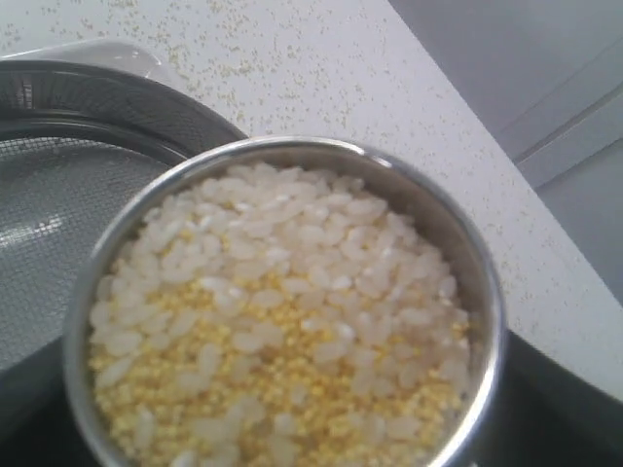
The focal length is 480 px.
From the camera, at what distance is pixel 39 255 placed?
22.4cm

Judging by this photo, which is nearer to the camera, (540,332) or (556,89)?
(540,332)

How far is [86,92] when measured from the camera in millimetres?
238

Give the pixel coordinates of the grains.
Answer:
(281, 310)

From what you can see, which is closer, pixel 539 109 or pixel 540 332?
pixel 540 332

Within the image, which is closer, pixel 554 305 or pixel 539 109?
pixel 554 305

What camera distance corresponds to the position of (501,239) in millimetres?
376

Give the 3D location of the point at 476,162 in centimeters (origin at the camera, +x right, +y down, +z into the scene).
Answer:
(14.1, -4.3, 41.1)

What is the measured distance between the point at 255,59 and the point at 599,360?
13.32 inches

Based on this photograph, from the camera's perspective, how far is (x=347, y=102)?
1.272ft

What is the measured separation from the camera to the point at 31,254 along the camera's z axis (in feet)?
0.733

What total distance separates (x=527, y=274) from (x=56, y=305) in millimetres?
316

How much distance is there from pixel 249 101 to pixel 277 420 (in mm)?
299

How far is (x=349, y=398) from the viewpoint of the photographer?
2.87 inches

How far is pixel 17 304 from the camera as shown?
212 mm

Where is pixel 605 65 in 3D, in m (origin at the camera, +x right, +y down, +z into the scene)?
(0.498, -0.250, 0.817)

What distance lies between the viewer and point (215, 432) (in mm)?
65

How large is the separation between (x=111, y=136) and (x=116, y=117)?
0.013 metres

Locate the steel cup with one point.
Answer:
(476, 283)
